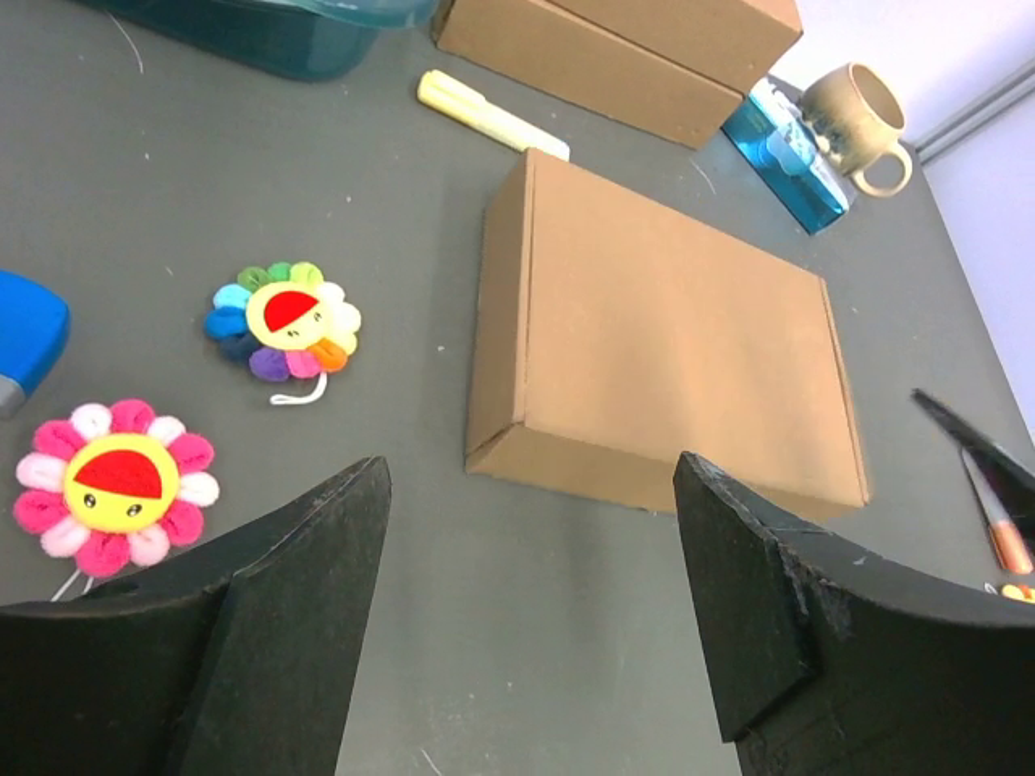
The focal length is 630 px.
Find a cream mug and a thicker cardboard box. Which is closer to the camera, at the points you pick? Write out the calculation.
Cream mug: at (853, 117), depth: about 59.8 cm
Thicker cardboard box: at (644, 338), depth: about 36.3 cm
Comparison: 36.3 < 59.8
Answer: thicker cardboard box
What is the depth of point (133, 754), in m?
0.061
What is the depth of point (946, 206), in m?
0.866
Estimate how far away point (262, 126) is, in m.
0.368
